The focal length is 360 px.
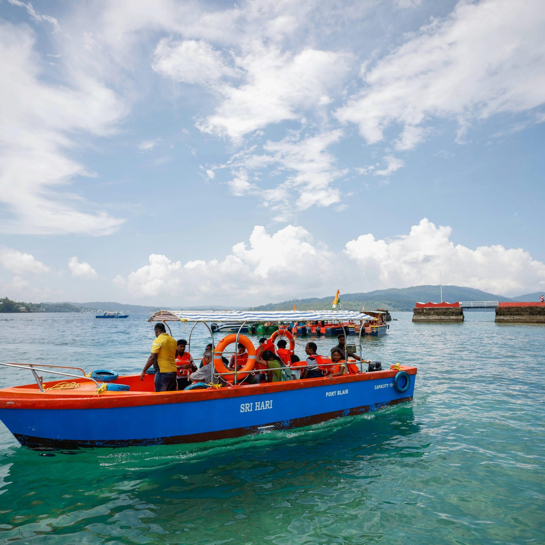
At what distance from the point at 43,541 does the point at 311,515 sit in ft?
11.7

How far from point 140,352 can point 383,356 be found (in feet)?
55.8

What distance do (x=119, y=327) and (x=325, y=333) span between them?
45.5 meters

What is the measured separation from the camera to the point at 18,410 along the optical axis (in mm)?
6383

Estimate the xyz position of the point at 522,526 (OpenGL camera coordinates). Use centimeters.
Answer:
(347, -353, -507)

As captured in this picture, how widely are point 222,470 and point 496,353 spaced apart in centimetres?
2162

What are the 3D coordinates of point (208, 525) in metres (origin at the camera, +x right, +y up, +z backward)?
(-0.87, -3.48, -5.02)

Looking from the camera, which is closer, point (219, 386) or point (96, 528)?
point (96, 528)

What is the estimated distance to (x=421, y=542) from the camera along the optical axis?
4742 millimetres

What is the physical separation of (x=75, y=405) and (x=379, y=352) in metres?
21.3

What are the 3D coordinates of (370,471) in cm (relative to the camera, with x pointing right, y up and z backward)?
(182, -370, -676)

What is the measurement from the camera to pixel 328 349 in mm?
27375

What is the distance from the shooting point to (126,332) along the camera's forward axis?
5416 cm

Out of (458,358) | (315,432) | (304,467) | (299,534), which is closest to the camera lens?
(299,534)

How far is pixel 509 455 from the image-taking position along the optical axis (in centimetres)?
734

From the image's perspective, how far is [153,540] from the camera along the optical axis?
473 centimetres

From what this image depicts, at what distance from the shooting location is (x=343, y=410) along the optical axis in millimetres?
9039

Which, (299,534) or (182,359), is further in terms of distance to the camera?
(182,359)

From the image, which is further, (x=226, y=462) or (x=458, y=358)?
(x=458, y=358)

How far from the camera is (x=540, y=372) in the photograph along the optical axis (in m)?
15.9

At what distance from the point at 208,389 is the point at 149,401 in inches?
43.3

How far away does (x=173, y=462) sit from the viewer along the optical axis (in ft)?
22.5

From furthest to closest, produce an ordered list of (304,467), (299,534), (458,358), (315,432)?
(458,358) → (315,432) → (304,467) → (299,534)
